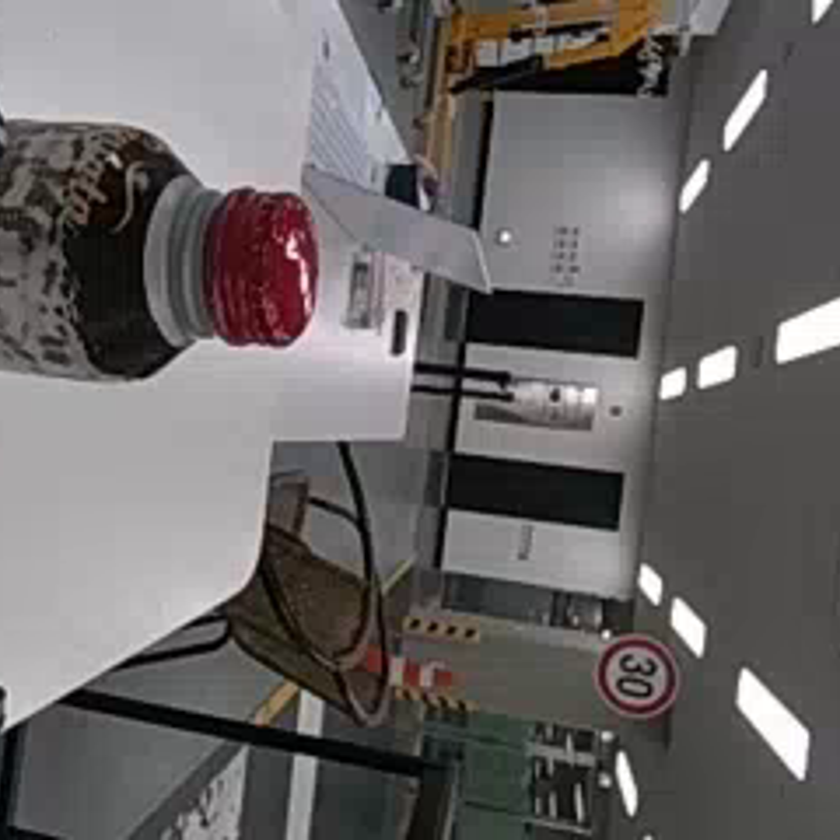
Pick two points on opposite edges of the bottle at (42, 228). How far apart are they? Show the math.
Physical span ≈ 5.9 cm
Edge pixels: (42, 124), (42, 372)
Span in the image = 372 - 124 = 248 px
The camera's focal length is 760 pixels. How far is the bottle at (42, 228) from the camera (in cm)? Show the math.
Distance = focal length · physical span / span in the image = 760 · 5.9 / 248 = 18.1 cm
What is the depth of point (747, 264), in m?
5.713
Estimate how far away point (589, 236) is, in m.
8.121
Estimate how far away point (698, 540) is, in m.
6.056
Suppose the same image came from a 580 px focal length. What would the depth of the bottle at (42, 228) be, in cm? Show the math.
Distance = focal length · physical span / span in the image = 580 · 5.9 / 248 = 13.8 cm
